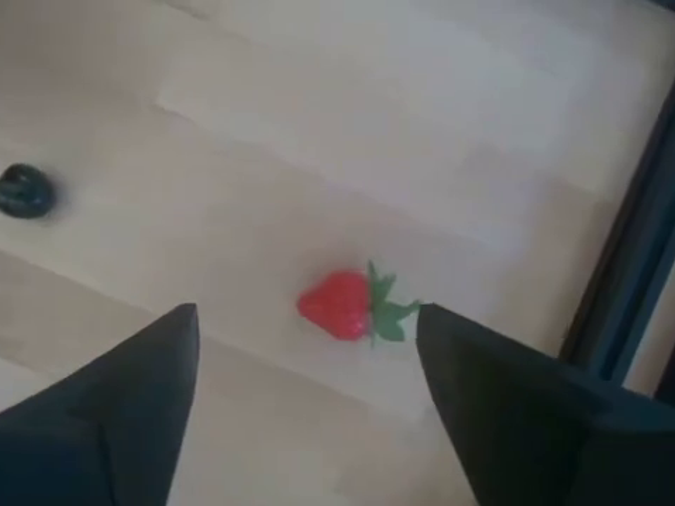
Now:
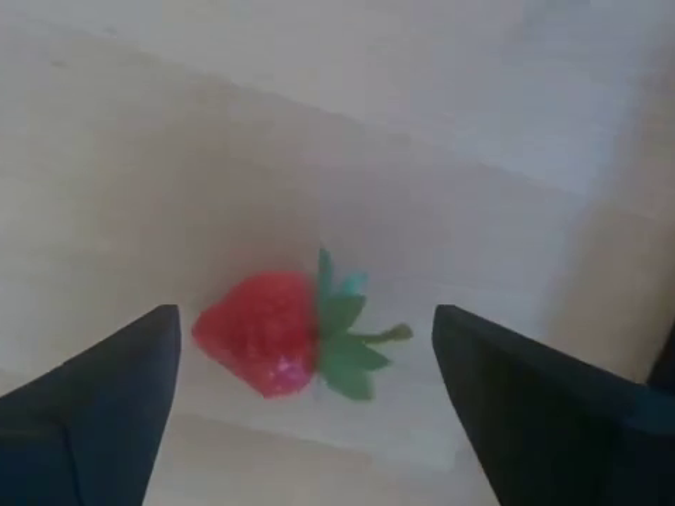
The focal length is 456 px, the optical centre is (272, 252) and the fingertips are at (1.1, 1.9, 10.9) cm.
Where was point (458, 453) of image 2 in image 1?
[426, 410]
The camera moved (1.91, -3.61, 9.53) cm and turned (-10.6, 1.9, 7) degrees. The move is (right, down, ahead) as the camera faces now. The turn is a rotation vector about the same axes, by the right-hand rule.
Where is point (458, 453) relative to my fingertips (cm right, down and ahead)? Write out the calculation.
Match in image 1: (426, 410)
Lens distortion: small
With the camera's turn undone = (426, 410) rotated by (10.6, -1.9, -7) degrees = (416, 302)
Parallax in y = 302 − 453 = -151 px
Pixels from centre = 302 − 252 = 50 px
Depth = (focal length × move down − pixels from centre × move ahead) / parallax = (456 × (-3.61) − 50 × 9.53) / (-151) = (-1646.16 − 476.5) / (-151) = -2122.66 / (-151) = 14.1 cm
Right of the camera = (x − centre x) × depth / focal length = (458 − 272) × 14.1 / 456 = 5.8 cm
Down from the camera = (y − centre y) × depth / focal length = (453 − 252) × 14.1 / 456 = 6.2 cm
From the fingertips = (right, down, depth) − fingertips = (5.8, 6.2, 14.1) − (1.1, 1.9, 10.9) = (4.7, 4.3, 3.2) cm
Between the fingers? no
